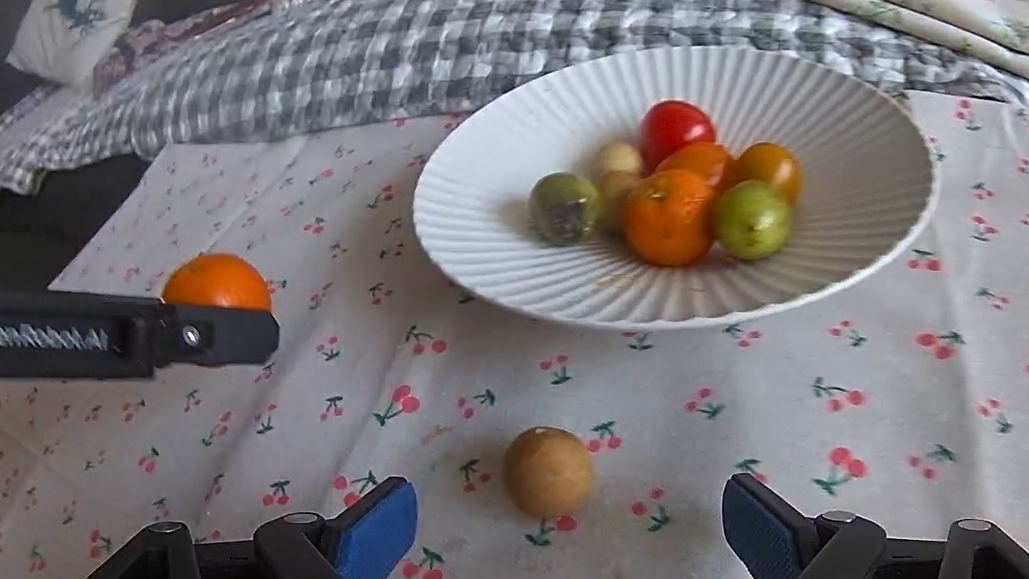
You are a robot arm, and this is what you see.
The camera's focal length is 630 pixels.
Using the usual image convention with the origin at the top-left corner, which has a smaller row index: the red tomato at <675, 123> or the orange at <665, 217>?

the red tomato

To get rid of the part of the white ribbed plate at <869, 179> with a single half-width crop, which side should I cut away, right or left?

right

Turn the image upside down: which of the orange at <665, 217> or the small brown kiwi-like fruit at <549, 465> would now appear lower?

the orange

